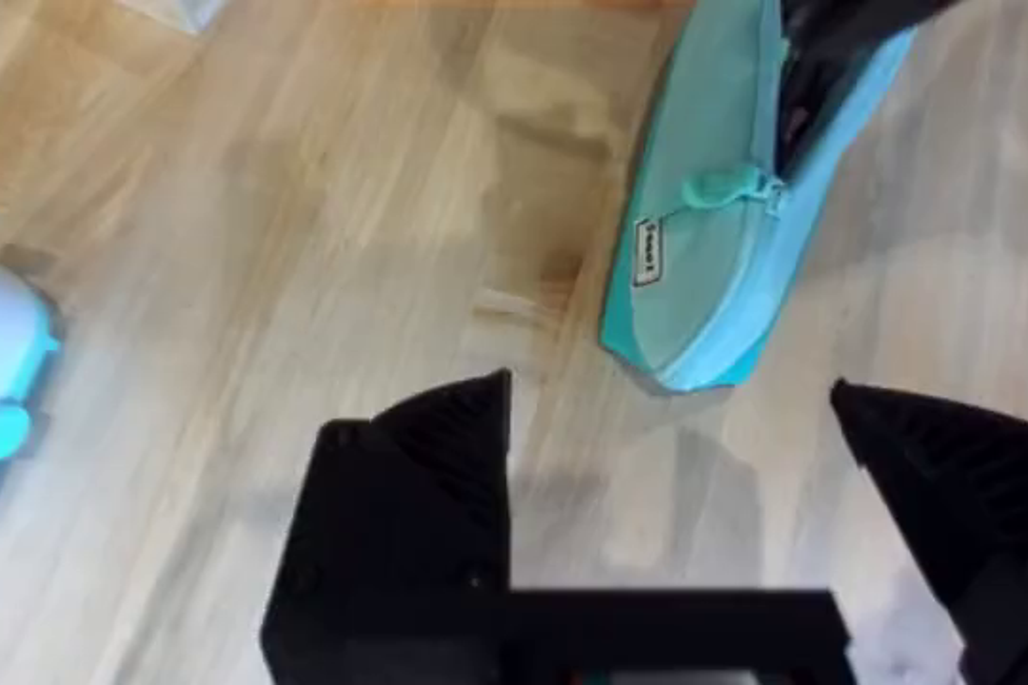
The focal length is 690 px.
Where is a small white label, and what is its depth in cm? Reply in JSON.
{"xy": [650, 236], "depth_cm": 31.2}
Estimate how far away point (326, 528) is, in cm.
13.7
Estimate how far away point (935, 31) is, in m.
0.409
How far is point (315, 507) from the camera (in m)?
0.142
